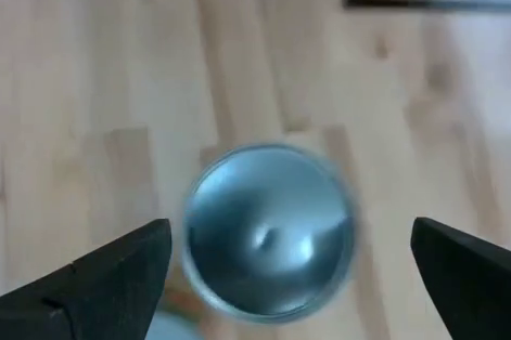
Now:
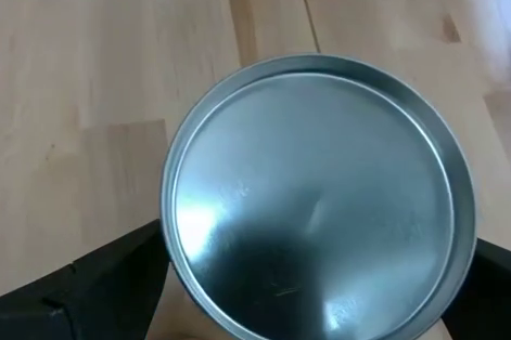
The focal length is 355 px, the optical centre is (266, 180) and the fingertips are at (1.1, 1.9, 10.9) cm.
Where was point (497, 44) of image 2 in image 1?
[417, 61]
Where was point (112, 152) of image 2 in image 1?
[106, 153]
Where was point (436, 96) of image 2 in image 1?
[363, 105]
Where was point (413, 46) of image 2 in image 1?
[349, 61]
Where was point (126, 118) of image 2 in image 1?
[116, 125]
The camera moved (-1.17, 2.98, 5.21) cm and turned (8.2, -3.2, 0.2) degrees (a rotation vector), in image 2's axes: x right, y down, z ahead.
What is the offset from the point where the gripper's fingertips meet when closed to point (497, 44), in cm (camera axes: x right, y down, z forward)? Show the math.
Same point in image 1: (417, 61)
Lens distortion: small
Corrected for the turn = (417, 61) rotated by (-8.2, 3.2, -0.2) degrees = (435, 113)
Disparity in y = 113 - 44 = 69 px
Pixels from centre = 113 - 180 = -67 px
Depth = (focal length * move down - pixels from centre * move ahead) / disparity = (355 * 2.98 - (-67) * 5.21) / 69 = (1057.9 - (-349.07)) / 69 = 1406.97 / 69 = 20.4 cm
Right of the camera ≈ 13.5 cm
Down from the camera ≈ -7.9 cm
From the fingertips = (right, down, depth) - fingertips = (13.5, -7.9, 20.4) - (1.1, 1.9, 10.9) = (12.4, -9.8, 9.5) cm
Would the fingertips close on that exact spot? no
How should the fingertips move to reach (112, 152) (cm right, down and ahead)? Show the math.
Same point in image 1: (106, 153)
Lens distortion: small
Corrected for the turn = (106, 153) rotated by (-8.2, 3.2, -0.2) degrees = (129, 204)
Disparity in y = 204 - 152 = 52 px
Pixels from centre = 204 - 180 = 24 px
Depth = (focal length * move down - pixels from centre * move ahead) / disparity = (355 * 2.98 - 24 * 5.21) / 52 = (1057.9 - 125.04) / 52 = 932.86 / 52 = 17.9 cm
Right of the camera = (x - centre x) * depth / focal length = (112 - 266) * 17.9 / 355 = -7.8 cm
Down from the camera = (y - centre y) * depth / focal length = (152 - 180) * 17.9 / 355 = -1.4 cm
From the fingertips = (right, down, depth) - fingertips = (-7.8, -1.4, 17.9) - (1.1, 1.9, 10.9) = (-8.9, -3.3, 7.0) cm
Would the fingertips close on that exact spot? no
